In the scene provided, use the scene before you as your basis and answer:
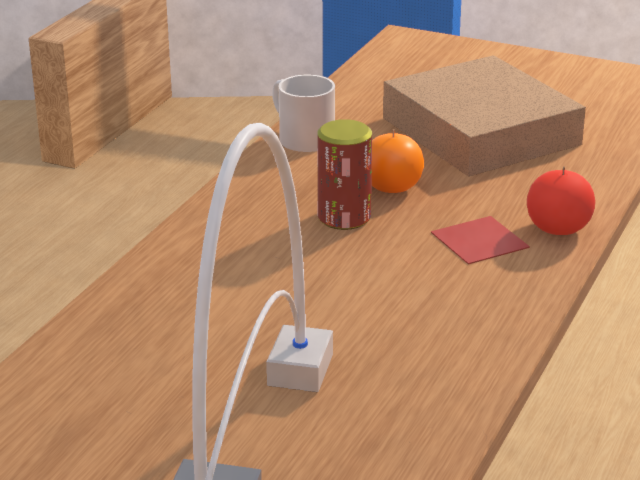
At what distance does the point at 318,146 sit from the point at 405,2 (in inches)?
75.00

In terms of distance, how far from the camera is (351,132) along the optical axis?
1.74 metres

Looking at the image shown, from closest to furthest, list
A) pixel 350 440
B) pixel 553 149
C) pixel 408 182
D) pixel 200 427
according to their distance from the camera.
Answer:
1. pixel 200 427
2. pixel 350 440
3. pixel 408 182
4. pixel 553 149

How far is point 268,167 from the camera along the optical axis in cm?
192.8

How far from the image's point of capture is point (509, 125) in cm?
190.3

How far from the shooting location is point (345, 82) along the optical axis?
217.3 centimetres

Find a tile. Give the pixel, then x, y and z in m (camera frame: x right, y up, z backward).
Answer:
(479, 239), at (0.193, 0.001, -1.752)

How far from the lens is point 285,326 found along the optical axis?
1.53 meters

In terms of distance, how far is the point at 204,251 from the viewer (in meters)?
1.12

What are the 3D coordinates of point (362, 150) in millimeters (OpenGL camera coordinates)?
(51, 107, -1729)

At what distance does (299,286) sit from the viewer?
4.761 feet

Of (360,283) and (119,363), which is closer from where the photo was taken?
(119,363)

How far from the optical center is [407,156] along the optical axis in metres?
1.82

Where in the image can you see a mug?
[303, 109]

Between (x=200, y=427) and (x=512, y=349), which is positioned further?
(x=512, y=349)

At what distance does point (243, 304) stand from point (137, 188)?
2.23 metres

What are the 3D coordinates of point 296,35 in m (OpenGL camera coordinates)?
(-0.069, 0.598, -4.241)

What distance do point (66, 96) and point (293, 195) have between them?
2.55 m

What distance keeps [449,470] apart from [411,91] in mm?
758
